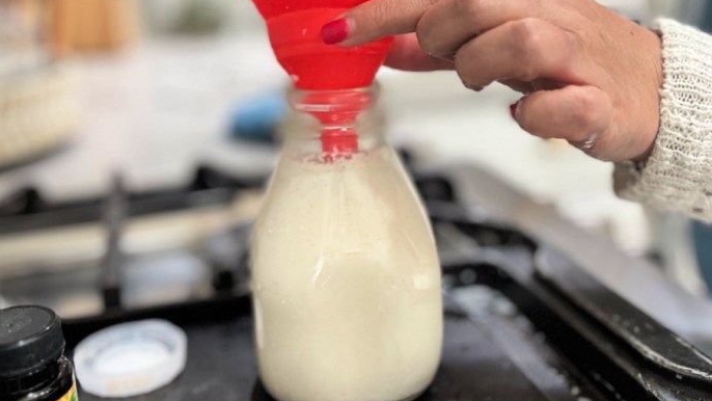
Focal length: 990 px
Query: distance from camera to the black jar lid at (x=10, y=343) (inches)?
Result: 14.3 in
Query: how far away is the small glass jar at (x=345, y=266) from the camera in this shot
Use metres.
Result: 0.419 m
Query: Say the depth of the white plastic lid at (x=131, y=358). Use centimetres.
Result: 48.7 cm
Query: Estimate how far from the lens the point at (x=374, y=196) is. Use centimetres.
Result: 43.2 cm
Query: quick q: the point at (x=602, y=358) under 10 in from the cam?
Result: no
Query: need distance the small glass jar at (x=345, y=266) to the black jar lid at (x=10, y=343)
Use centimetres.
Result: 13.8 cm
